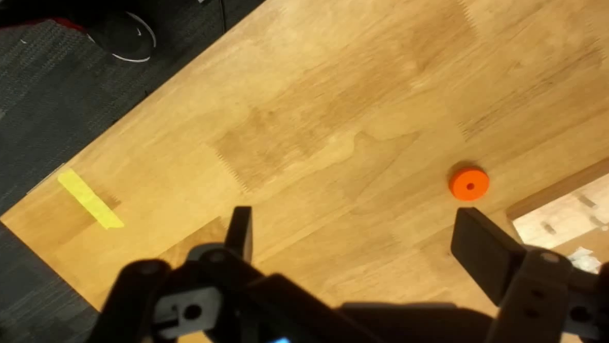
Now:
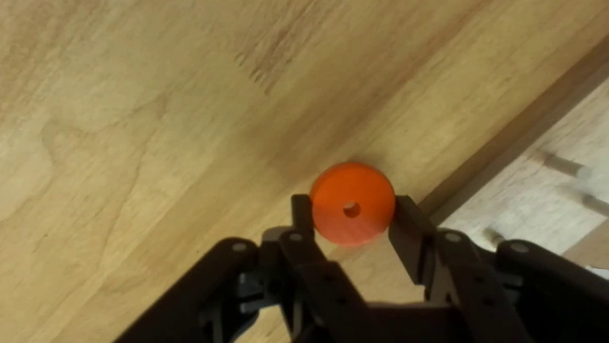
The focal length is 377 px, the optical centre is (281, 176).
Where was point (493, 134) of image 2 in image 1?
[559, 180]
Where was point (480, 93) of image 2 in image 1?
[560, 161]
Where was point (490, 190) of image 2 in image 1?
[551, 204]
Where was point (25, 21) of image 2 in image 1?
[370, 87]
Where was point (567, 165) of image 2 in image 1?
[588, 202]
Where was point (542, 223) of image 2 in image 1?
[568, 223]
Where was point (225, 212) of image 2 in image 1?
[424, 188]
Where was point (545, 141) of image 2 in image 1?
[582, 189]
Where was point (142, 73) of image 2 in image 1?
[413, 120]
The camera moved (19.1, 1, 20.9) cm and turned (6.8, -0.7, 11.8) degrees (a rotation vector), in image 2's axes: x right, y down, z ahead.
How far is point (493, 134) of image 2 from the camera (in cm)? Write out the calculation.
Match in image 1: (559, 180)
Lens distortion: small
With the camera's turn undone = (559, 180) rotated by (-6.8, 0.7, -11.8) degrees = (565, 167)
Disparity in x = 565 - 493 = 72 px
Pixels from centre = 565 - 281 = 284 px
Depth = (focal length * move right - pixels from centre * move ahead) / disparity = (377 * 19.1 - 284 * 20.9) / 72 = (7200.7 - 5935.6) / 72 = 1265.1 / 72 = 17.6 cm
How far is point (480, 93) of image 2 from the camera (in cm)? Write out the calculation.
Match in image 1: (560, 161)
Lens distortion: small
With the camera's turn undone = (560, 161) rotated by (-6.8, 0.7, -11.8) degrees = (561, 148)
Disparity in x = 561 - 480 = 81 px
Pixels from centre = 561 - 281 = 280 px
Depth = (focal length * move right - pixels from centre * move ahead) / disparity = (377 * 19.1 - 280 * 20.9) / 81 = (7200.7 - 5852) / 81 = 1348.7 / 81 = 16.7 cm
